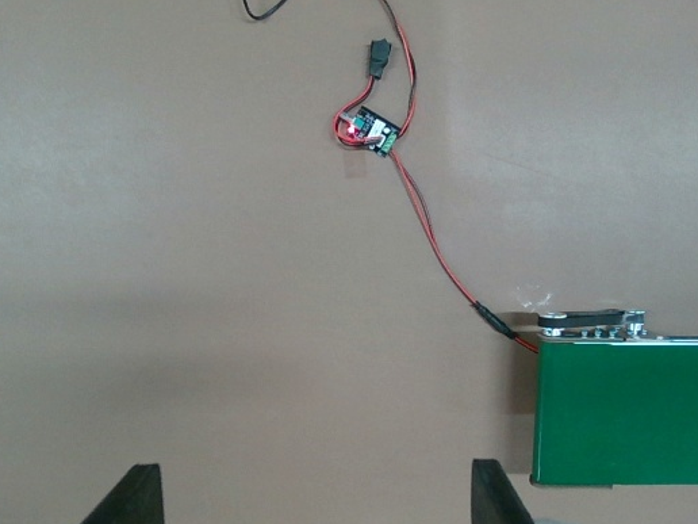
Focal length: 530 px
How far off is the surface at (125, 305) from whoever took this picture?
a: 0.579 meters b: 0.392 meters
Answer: a
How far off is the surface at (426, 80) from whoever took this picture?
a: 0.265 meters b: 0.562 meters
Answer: b
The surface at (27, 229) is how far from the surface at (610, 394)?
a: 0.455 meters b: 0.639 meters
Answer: b
